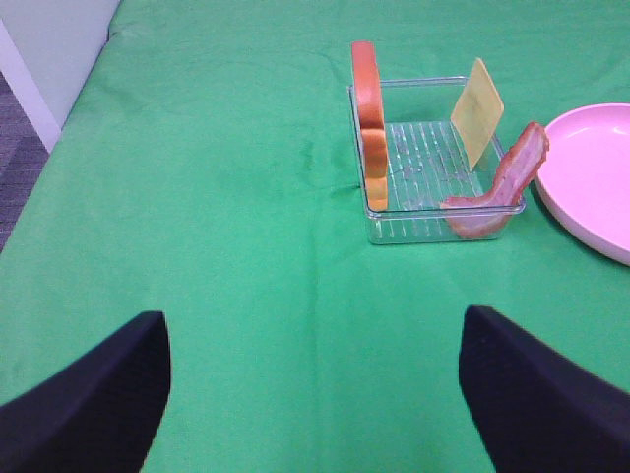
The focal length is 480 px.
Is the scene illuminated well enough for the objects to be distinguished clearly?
Yes, the scene is brightly lit and the objects can be distinguished clearly.
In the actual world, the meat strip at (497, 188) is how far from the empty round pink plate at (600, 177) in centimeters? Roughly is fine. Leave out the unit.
13
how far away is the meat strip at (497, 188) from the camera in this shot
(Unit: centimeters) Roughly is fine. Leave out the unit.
44
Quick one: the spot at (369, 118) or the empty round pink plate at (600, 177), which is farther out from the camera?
empty round pink plate
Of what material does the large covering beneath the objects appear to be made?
It appears to be made of fabric.
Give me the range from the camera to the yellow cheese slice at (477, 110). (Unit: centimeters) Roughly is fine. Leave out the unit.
48
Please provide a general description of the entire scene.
A green surface fills most of the view, with a rectangular container near the upper right holding several flat, food-like items in reddish, brownish and pale yellow tones. A pink plate is partly visible at the right edge. Two dark, blurred gripper fingers extend into the view from the bottom.
